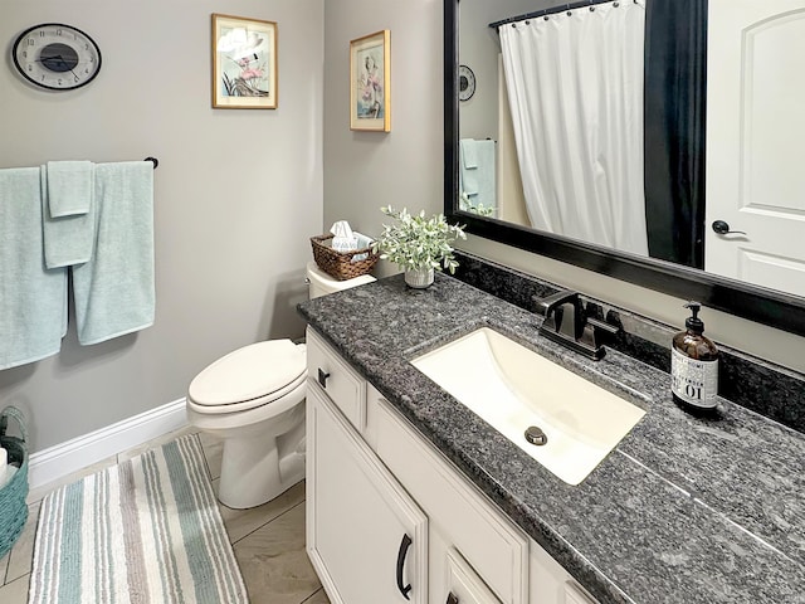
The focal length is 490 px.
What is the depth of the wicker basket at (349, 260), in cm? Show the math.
Edge pixels: (311, 247), (379, 258)
Real span ~ 26.5 cm
Span in the image = sqrt((379 - 311)**2 + (258 - 247)**2) = 69 px
Depth = focal length * real span / span in the image = 490 * 26.5 / 69 = 188.2 cm
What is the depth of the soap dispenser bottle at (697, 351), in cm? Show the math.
Edge pixels: (694, 301), (694, 413)
Real span ~ 19.7 cm
Span in the image = 413 - 301 = 112 px
Depth = focal length * real span / span in the image = 490 * 19.7 / 112 = 86.2 cm
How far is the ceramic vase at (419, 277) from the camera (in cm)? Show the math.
Edge pixels: (404, 278), (434, 278)
Real span ~ 9.2 cm
Span in the image = 434 - 404 = 30 px
Depth = focal length * real span / span in the image = 490 * 9.2 / 30 = 150.3 cm
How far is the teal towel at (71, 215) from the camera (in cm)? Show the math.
Edge pixels: (67, 160), (70, 266)
Real span ~ 37.0 cm
Span in the image = sqrt((70 - 67)**2 + (266 - 160)**2) = 106 px
Depth = focal length * real span / span in the image = 490 * 37.0 / 106 = 171.0 cm
